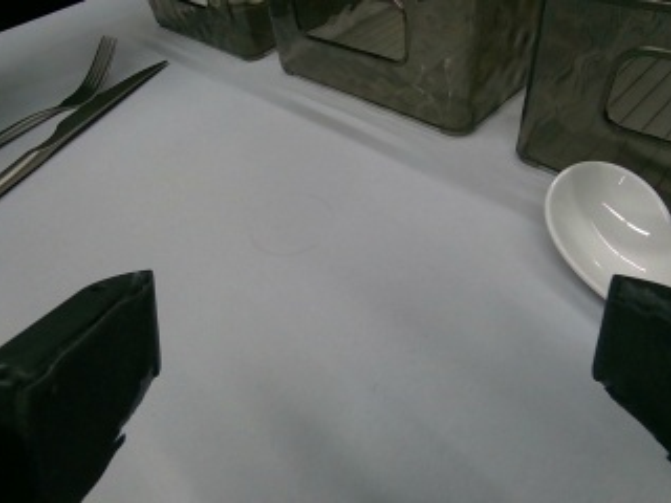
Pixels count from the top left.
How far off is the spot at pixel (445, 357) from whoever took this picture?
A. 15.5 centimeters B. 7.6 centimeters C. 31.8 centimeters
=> A
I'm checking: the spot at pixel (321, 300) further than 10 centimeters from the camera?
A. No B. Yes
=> B
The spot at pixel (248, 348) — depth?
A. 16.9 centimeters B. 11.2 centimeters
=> A
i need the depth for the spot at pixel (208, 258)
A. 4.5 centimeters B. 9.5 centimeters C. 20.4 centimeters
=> C
